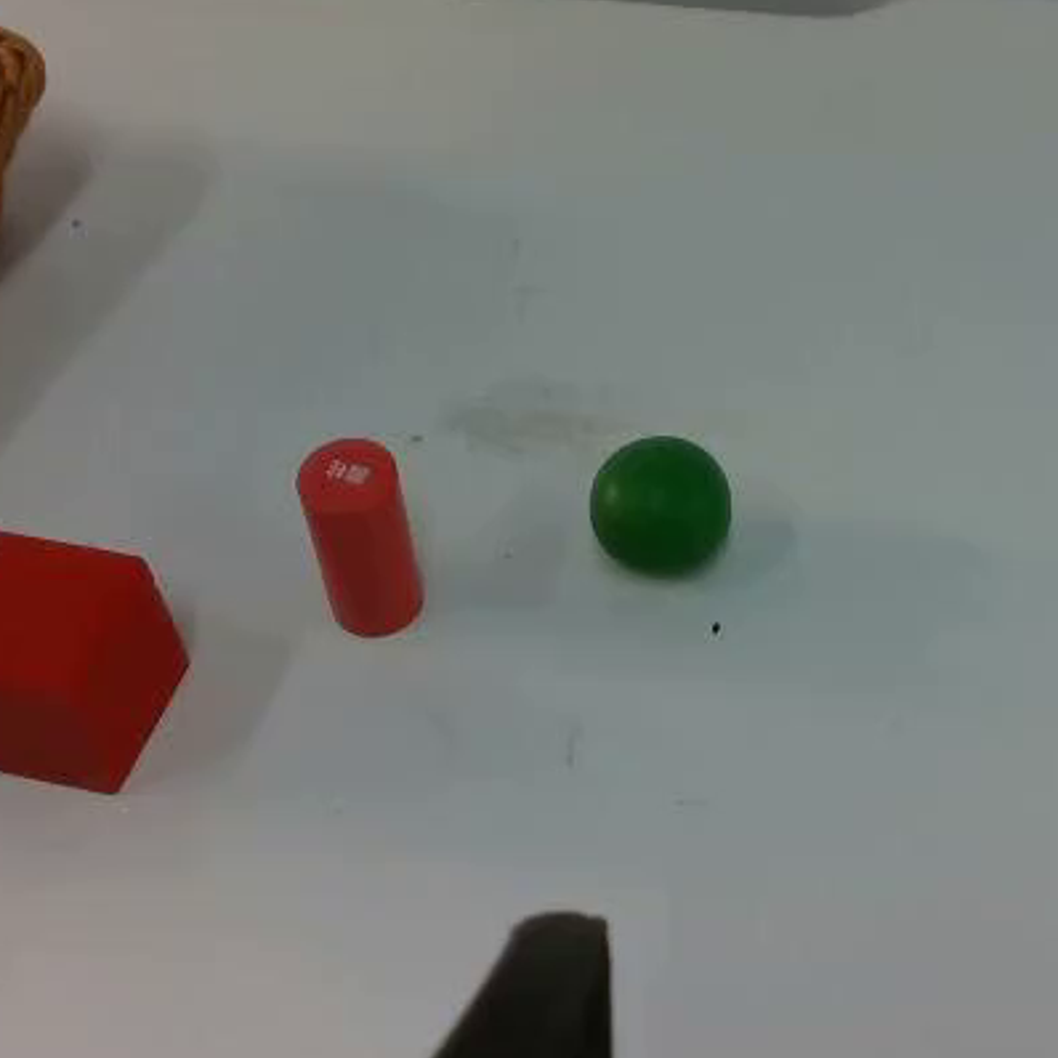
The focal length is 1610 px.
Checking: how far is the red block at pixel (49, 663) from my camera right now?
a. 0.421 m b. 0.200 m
a
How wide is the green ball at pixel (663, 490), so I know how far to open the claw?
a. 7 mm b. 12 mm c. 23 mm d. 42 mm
d
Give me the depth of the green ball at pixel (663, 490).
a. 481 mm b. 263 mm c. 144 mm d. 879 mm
a
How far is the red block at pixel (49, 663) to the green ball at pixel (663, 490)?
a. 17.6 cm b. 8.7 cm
a
